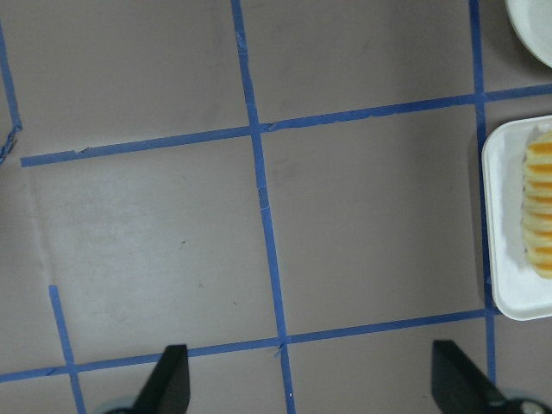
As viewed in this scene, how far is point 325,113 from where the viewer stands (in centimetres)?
41.9

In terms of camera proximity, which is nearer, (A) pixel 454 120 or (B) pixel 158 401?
(B) pixel 158 401

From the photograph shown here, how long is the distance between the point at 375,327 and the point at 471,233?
151 millimetres

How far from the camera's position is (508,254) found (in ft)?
1.458

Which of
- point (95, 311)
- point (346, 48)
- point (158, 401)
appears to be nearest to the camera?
point (158, 401)

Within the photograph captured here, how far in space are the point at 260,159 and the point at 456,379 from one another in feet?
1.076

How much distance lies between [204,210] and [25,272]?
21.1cm

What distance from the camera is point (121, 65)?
40.7 cm

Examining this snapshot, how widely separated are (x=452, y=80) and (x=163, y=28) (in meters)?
0.302

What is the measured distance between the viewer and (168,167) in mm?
425

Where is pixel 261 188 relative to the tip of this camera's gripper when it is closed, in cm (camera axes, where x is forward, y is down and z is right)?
(27.1, -7.7, -3.2)

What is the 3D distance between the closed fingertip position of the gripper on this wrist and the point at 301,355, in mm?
325

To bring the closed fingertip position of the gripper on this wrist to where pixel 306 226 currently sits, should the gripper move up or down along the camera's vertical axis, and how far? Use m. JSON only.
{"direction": "up", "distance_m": 0.036}

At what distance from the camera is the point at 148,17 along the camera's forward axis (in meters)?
0.401

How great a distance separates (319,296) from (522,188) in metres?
0.251

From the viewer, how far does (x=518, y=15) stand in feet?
1.289

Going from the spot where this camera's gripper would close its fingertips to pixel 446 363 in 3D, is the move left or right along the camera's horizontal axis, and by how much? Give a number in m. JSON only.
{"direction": "right", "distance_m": 0.044}

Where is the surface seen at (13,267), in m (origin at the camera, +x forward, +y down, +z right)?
(0.438, 0.070, -0.296)

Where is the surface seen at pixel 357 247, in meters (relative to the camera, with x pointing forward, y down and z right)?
(0.443, 0.048, 0.085)

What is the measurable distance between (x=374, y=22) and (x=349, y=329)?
33.3cm

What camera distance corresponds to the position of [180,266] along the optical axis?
44.3 centimetres

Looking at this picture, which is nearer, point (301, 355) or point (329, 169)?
point (329, 169)

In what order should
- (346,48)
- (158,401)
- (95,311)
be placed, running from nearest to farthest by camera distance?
(158,401) → (346,48) → (95,311)

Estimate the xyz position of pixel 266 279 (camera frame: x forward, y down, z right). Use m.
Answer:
(0.447, 0.085, -0.016)

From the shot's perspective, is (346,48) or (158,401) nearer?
(158,401)

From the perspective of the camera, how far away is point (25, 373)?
460 mm

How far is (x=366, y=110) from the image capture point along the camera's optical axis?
41.9cm
